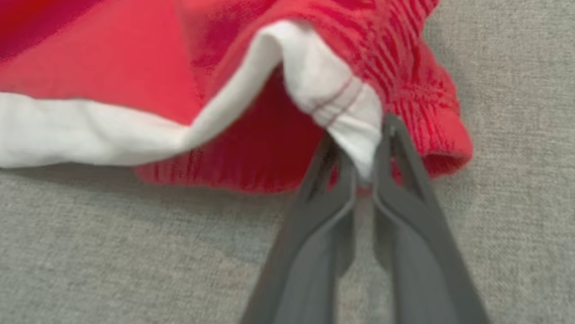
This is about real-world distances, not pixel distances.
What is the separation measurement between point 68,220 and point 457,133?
12.8cm

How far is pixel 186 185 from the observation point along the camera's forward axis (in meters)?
0.166

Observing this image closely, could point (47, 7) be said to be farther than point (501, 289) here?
Yes

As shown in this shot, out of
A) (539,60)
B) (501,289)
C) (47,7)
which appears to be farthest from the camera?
(47,7)

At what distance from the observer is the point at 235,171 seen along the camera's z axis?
13.9cm

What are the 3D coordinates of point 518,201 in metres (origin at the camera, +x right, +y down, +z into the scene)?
(0.064, 0.011, 0.132)

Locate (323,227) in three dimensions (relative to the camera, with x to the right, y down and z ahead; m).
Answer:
(0.006, 0.010, 0.078)

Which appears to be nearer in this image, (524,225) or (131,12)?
(524,225)

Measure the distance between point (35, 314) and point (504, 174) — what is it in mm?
143

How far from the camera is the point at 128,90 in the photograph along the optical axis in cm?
15.7

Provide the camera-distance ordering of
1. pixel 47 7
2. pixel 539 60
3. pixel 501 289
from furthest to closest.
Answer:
1. pixel 47 7
2. pixel 539 60
3. pixel 501 289

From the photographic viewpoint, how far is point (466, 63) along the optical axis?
16.3 cm

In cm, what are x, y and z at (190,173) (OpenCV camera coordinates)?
(-2.8, 0.3, 14.7)

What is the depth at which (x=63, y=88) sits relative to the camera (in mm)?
169

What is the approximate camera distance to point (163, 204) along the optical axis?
165 mm

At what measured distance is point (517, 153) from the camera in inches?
5.49

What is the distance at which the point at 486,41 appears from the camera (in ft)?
0.544

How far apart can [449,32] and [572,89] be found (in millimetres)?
48

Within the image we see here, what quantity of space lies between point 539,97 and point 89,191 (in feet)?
0.505

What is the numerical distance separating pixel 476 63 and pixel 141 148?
112 mm

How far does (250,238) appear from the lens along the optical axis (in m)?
0.150
